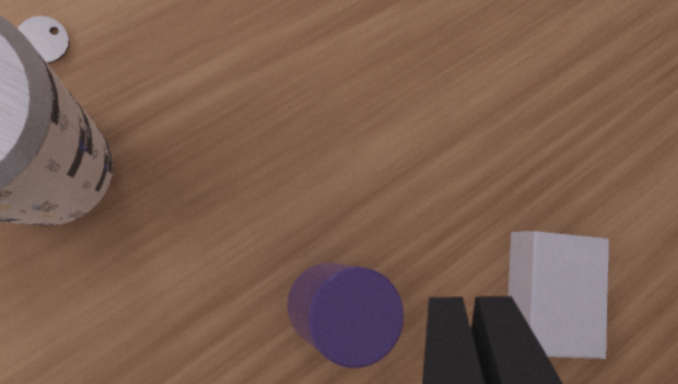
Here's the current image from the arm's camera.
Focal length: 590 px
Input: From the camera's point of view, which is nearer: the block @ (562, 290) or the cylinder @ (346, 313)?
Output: the cylinder
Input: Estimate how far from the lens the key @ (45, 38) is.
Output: 0.269 metres
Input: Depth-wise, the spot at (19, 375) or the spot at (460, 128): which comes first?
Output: the spot at (19, 375)
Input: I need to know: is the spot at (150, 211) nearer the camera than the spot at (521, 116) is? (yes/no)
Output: yes
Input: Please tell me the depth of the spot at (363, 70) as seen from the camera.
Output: 0.309 metres
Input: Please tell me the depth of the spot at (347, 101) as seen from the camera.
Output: 0.305 metres
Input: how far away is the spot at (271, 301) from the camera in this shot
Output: 0.288 metres
